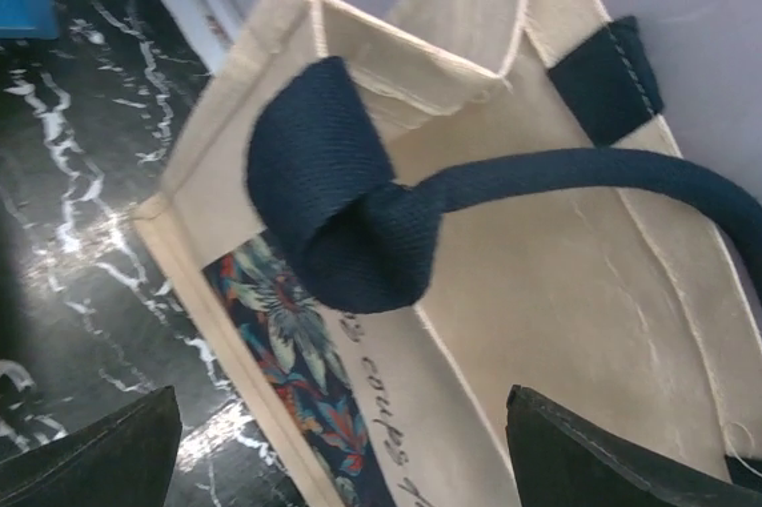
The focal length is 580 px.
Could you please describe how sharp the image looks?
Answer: Somewhat soft and slightly blurry
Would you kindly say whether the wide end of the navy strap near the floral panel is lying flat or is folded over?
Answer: Folded over and twisted
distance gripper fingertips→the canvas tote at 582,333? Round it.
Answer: ~20 centimetres
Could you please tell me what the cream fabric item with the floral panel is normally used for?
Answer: It is a bag normally used for carrying things such as shopping or personal belongings.
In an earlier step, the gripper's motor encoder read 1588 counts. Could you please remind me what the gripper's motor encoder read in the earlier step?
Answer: The gripper's motor encoder read 1588 counts.
